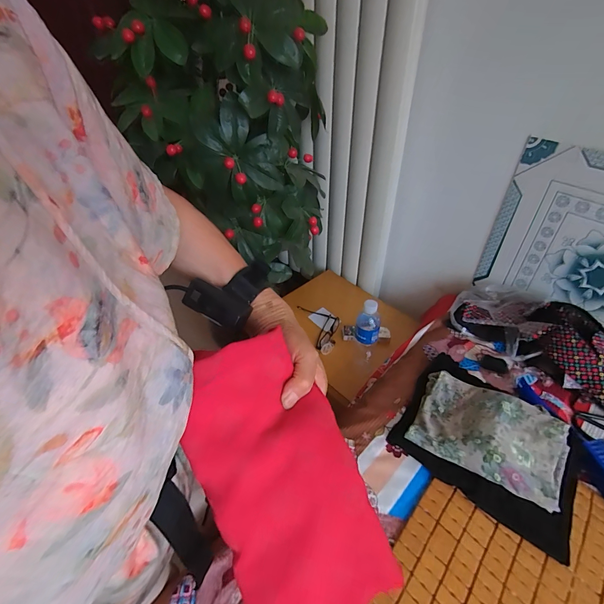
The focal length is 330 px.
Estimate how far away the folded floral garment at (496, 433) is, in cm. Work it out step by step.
Edges: (420, 399), (564, 471)
True size ≈ 28.7 cm
Apparent size = √((564 − 420)² + (471 − 399)²) = 161 px
Distance = focal length × true size / apparent size = 330 × 28.7 / 161 = 58.8 cm
